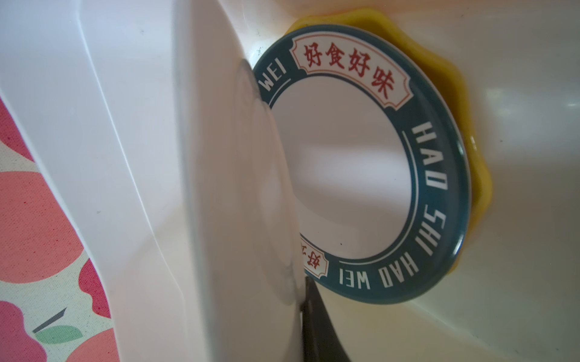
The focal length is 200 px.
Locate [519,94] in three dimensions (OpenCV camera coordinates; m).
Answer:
(0.106, -0.034, 0.094)

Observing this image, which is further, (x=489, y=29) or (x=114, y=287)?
(x=114, y=287)

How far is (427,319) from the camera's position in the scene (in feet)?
0.55

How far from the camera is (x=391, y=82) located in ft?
0.32

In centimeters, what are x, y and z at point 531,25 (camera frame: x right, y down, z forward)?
(10.1, -5.8, 8.5)

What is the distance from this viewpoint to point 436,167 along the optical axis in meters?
0.10

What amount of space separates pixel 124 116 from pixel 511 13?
0.25 meters

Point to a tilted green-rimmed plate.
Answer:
(235, 188)

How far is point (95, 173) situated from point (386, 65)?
231mm

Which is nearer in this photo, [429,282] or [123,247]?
[429,282]

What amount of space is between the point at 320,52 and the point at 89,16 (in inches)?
5.86

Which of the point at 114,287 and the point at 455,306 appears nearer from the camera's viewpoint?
the point at 455,306

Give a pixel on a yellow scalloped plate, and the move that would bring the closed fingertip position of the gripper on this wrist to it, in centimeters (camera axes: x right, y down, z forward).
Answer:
(476, 175), offset (9.0, -4.9, 0.4)

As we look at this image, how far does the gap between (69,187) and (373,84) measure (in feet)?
0.79

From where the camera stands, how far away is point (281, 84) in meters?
0.15

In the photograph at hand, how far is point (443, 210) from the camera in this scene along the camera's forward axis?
0.10m

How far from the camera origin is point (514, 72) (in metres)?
0.09

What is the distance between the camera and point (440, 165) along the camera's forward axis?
9.5cm

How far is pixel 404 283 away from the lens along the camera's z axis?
0.405 feet
